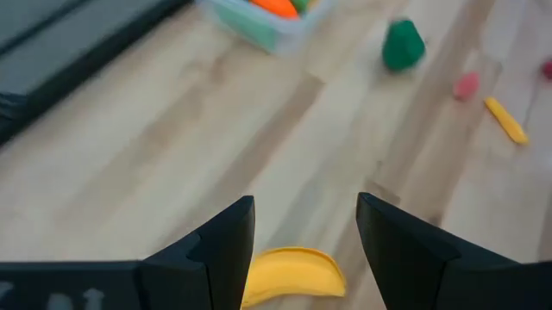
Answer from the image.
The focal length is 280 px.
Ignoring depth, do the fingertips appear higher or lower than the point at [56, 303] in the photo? higher
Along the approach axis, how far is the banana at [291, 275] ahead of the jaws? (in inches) 3.0 in
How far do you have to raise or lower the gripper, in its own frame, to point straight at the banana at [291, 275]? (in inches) down: 4.2 in
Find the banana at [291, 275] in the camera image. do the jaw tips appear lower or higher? higher
